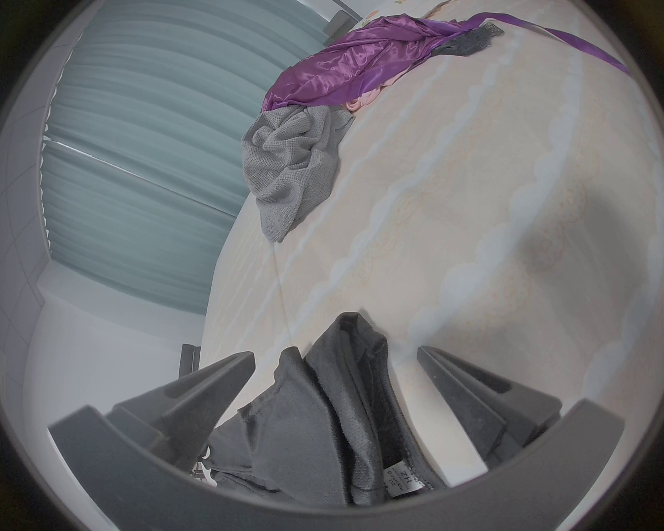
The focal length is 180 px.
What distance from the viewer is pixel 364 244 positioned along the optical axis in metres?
0.137

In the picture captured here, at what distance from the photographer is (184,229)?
4.353 feet

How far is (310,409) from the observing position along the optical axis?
0.380 feet

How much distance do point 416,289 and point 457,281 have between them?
23 mm

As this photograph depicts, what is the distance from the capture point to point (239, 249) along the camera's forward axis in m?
0.535

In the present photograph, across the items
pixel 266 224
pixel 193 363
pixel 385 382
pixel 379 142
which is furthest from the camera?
pixel 193 363

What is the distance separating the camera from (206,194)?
1208 millimetres

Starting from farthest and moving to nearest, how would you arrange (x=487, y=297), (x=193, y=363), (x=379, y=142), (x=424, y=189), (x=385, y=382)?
1. (x=193, y=363)
2. (x=379, y=142)
3. (x=424, y=189)
4. (x=385, y=382)
5. (x=487, y=297)

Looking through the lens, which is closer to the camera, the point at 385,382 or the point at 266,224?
the point at 385,382

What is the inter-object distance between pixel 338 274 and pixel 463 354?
0.347ft

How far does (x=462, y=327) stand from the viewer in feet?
0.230

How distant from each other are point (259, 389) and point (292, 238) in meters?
0.206

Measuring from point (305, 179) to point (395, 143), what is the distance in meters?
0.099

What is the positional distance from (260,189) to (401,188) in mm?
190

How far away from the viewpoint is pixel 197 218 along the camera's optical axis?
1313mm

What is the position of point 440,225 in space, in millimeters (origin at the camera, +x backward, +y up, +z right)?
(-93, 23, 64)

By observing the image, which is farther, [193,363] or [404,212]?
[193,363]

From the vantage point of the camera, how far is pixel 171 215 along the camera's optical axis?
1.196m

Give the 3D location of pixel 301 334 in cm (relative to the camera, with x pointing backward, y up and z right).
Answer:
(-16.1, -6.4, -2.8)

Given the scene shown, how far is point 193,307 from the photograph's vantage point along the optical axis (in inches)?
79.82

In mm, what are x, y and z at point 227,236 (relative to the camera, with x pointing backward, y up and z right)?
(-1521, 272, -975)

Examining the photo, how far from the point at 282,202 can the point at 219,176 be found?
4.491ft

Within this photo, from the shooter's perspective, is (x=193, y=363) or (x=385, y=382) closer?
(x=385, y=382)
